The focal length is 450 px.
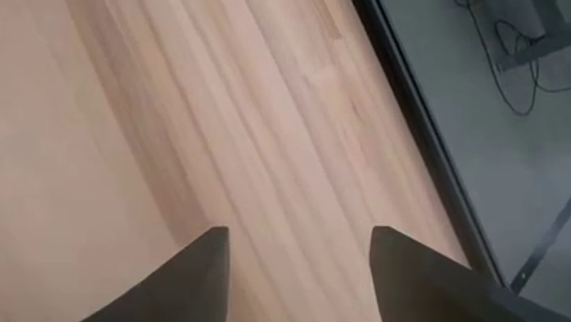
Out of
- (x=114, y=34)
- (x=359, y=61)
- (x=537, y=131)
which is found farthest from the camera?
(x=537, y=131)

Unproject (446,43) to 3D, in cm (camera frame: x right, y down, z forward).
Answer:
(81.1, -58.9, 230.7)

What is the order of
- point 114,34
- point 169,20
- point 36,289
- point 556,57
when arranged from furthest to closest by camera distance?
point 556,57 > point 169,20 > point 114,34 > point 36,289

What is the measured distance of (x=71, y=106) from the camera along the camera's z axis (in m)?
0.258

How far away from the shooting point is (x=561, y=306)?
7.999ft

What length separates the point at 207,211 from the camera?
0.981ft

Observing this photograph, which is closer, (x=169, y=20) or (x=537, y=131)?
(x=169, y=20)

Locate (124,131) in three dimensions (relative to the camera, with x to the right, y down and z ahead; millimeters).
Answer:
(-100, -18, 275)

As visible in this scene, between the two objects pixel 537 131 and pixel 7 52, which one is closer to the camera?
pixel 7 52

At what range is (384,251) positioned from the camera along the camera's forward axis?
9.8 cm

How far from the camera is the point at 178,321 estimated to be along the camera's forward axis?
0.202ft

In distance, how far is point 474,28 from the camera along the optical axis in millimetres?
2533

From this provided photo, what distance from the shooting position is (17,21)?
9.81 inches

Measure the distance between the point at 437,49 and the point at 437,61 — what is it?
7.2cm

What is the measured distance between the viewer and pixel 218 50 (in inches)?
13.15

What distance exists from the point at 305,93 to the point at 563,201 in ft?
9.449

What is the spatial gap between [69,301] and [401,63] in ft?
1.158

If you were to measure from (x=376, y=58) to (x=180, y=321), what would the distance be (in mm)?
424

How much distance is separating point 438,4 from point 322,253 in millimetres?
2299

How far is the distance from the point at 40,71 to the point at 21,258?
0.345ft

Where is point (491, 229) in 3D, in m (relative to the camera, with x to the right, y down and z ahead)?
(0.974, 0.326, 2.175)

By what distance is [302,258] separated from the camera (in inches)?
13.38

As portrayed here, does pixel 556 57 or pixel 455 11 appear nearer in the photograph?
pixel 455 11
